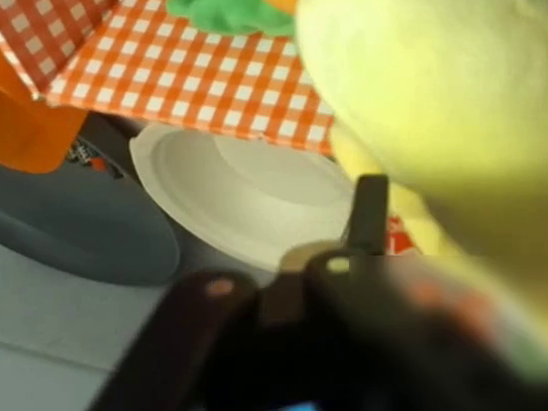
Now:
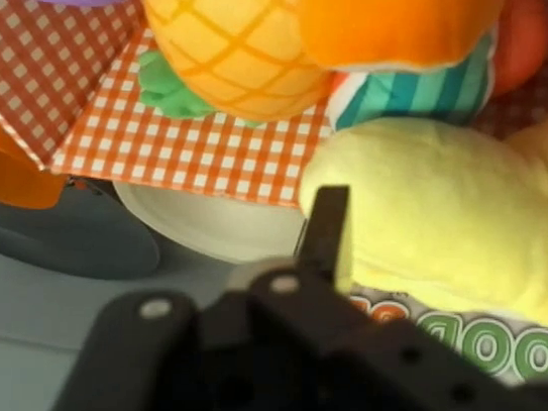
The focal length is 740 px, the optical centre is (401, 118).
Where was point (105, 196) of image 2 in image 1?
[125, 178]
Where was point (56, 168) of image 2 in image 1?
[53, 97]
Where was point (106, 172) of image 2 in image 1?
[114, 104]
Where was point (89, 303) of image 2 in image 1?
[105, 313]
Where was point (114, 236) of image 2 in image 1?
[132, 233]
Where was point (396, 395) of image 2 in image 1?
on the gripper
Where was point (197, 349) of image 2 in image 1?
on the gripper
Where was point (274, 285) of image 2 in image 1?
on the gripper
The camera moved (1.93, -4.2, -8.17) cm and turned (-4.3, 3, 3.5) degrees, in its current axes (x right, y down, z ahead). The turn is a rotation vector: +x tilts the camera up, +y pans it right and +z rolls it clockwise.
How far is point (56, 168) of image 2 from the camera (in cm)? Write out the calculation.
In image 1: (53, 97)
Lens distortion: small
With the camera's turn undone = (53, 97) rotated by (4.3, -3, -3.5) degrees = (1, 63)
Parallax in y = 63 - 168 = -105 px
Pixels from centre = 63 - 118 = -55 px
Depth = (focal length * move down - pixels from centre * move ahead) / parallax = (740 * (-4.2) - (-55) * (-8.17)) / (-105) = (-3108 - 449.35) / (-105) = -3557.35 / (-105) = 33.9 cm
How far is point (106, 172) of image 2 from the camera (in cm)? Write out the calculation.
In image 1: (114, 104)
Lens distortion: small
With the camera's turn undone = (114, 104) rotated by (4.3, -3, -3.5) degrees = (65, 67)
Parallax in y = 67 - 172 = -105 px
Pixels from centre = 67 - 118 = -51 px
Depth = (focal length * move down - pixels from centre * move ahead) / parallax = (740 * (-4.2) - (-51) * (-8.17)) / (-105) = (-3108 - 416.67) / (-105) = -3524.67 / (-105) = 33.6 cm
